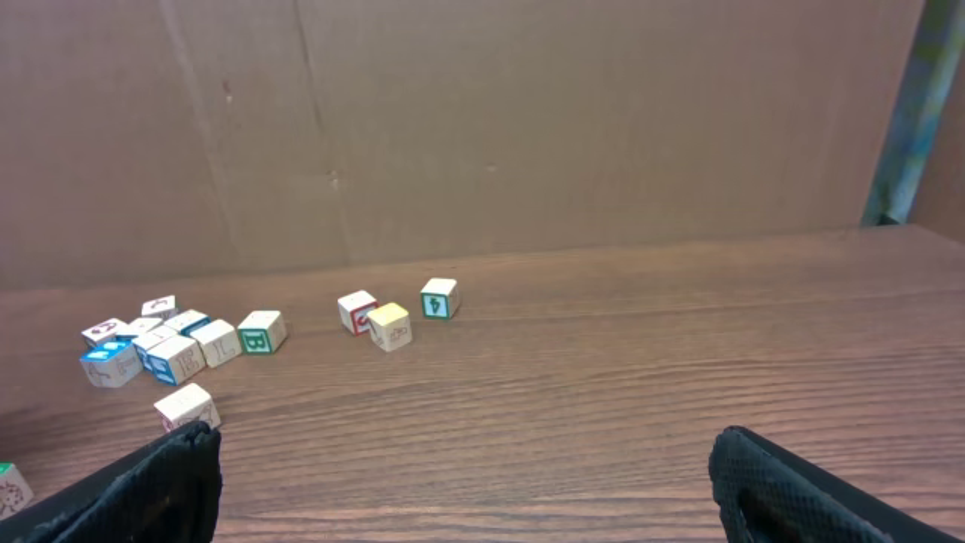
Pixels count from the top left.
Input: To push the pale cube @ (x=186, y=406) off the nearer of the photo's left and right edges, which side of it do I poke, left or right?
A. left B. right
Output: B
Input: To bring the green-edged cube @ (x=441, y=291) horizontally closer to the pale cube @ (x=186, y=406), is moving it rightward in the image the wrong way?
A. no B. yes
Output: B
